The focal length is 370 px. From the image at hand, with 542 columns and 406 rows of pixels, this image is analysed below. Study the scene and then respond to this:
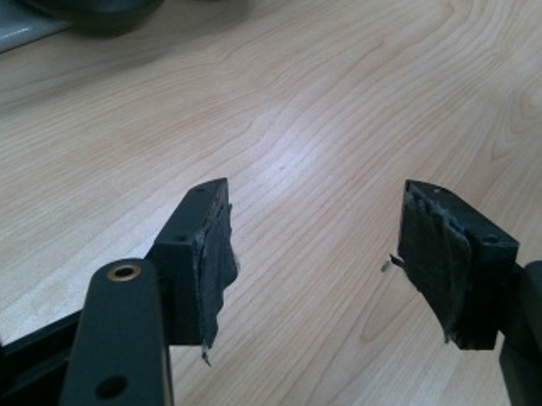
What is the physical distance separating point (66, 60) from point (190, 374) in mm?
182

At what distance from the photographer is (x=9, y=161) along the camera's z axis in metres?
0.17

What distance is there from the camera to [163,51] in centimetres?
23.3

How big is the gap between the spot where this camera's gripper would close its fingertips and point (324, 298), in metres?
0.09

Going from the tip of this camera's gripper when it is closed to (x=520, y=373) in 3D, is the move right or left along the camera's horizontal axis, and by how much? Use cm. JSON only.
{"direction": "right", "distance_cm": 3.4}

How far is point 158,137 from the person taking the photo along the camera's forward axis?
0.20m

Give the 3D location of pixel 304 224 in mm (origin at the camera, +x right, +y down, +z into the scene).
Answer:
(18, 12, 203)

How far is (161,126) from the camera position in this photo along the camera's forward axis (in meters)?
0.21

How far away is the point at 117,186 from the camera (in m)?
0.18

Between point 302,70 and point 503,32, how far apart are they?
0.859 ft

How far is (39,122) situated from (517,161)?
0.33 metres

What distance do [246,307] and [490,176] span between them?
0.680 ft

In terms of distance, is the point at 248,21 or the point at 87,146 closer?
the point at 87,146

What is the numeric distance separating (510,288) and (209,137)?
172 mm

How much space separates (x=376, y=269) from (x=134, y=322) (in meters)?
0.17

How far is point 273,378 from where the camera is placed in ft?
0.53

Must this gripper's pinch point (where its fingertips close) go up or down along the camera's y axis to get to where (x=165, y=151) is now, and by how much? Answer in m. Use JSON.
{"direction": "up", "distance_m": 0.030}

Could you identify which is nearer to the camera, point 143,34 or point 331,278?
point 331,278

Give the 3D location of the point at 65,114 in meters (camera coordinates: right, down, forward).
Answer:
(-0.107, -0.046, 0.194)

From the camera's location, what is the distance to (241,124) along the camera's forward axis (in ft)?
0.73

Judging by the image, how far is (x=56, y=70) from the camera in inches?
8.06

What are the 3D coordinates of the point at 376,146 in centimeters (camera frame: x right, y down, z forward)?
(7.2, -3.8, 24.7)

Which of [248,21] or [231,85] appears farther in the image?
[248,21]

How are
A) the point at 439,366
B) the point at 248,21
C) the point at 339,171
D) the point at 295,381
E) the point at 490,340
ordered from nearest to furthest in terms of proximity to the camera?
the point at 490,340 < the point at 295,381 < the point at 439,366 < the point at 339,171 < the point at 248,21

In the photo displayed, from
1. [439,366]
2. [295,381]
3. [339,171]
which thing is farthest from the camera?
[339,171]

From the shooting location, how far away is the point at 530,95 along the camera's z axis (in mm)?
333

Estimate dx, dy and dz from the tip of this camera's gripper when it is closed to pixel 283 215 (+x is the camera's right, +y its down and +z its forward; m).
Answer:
(-0.005, 0.005, 0.091)
